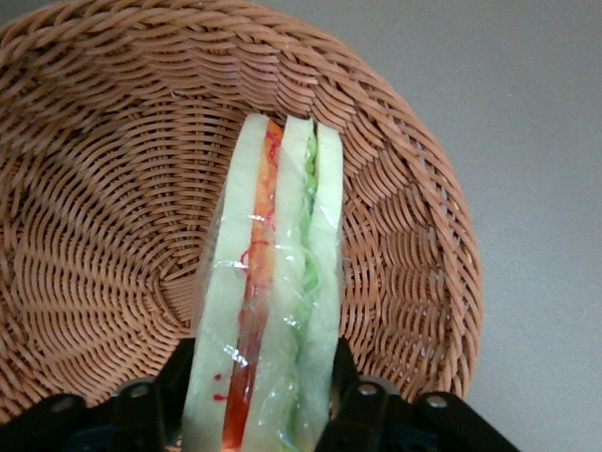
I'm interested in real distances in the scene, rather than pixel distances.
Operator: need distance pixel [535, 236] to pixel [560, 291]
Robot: They're about 3.9 centimeters apart.
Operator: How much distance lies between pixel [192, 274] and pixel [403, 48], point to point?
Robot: I'd say 17.5 centimeters.
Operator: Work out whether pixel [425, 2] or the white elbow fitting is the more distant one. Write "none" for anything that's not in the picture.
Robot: none
